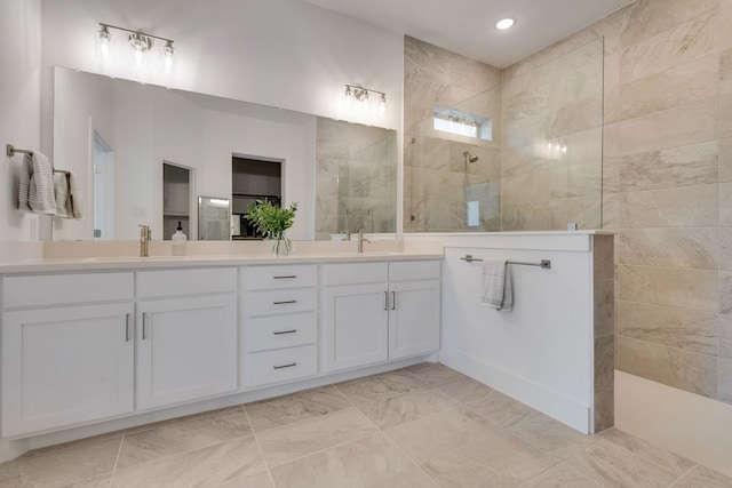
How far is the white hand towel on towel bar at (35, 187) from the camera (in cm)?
158.7
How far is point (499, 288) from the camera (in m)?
2.076
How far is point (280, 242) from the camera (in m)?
2.391
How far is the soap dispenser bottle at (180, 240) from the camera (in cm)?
212.1
